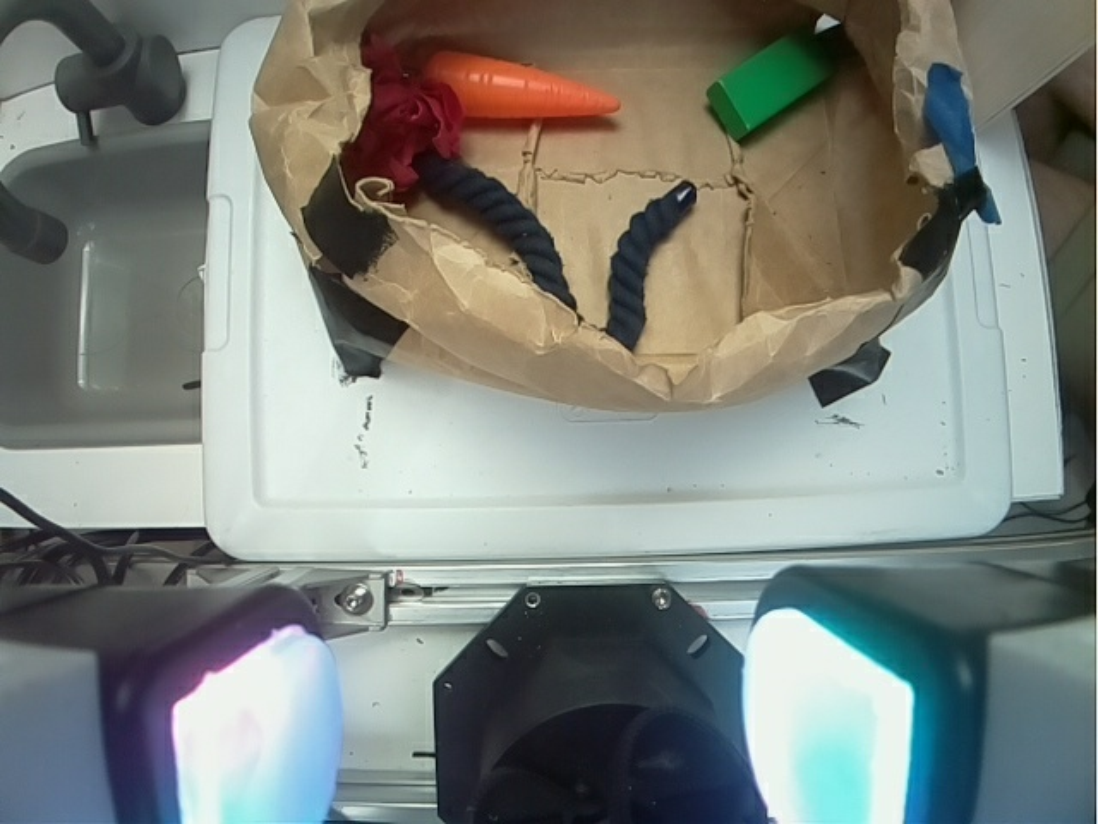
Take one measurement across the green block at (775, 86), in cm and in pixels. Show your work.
Physical size ≈ 3.0 cm
Opposite edges: (755, 55), (788, 105)
Size in the image = √((788 - 755)² + (105 - 55)²) = 60 px
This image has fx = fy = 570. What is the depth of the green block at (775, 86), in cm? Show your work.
Depth = focal length · physical size / size in the image = 570 · 3.0 / 60 = 28.5 cm
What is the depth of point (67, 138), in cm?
30.5
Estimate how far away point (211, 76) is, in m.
0.300
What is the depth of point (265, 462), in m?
0.279
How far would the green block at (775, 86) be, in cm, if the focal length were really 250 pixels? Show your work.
Depth = focal length · physical size / size in the image = 250 · 3.0 / 60 = 12.5 cm
